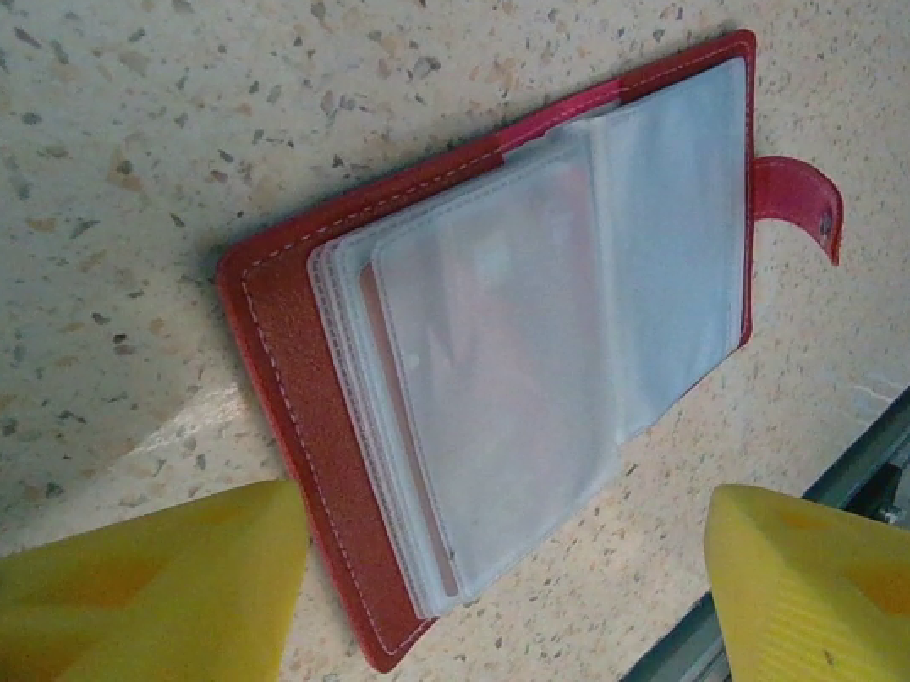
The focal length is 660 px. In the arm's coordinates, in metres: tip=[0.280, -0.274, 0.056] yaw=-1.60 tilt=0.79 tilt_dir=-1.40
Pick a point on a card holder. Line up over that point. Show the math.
Card holder: at (719, 192)
Spot straight below the gripper: (362, 418)
Gap right in the picture ≈ 0.116 m
Gap up in the picture ≈ 0.024 m
Picture right, in the arm's axes = (cos(yaw), sin(yaw)) = (cos(-1.60), sin(-1.60)) = (-0.029, -1.000)
Picture up, in the arm's axes = (-sin(yaw), cos(yaw)) = (1.000, -0.029)
Move = gap right × picture right + gap up × picture up = 0.116 × (-0.029, -1.000) + 0.024 × (1.000, -0.029) = (0.021, -0.117) m
New position = tip + move = (0.280, -0.274) + (0.021, -0.117) = (0.301, -0.391) m
Distance to move = √(0.021² + (-0.117)²) = 0.119 m
Lined up already (within 0.02 m)? 0.119 ≥ 0.02, so no
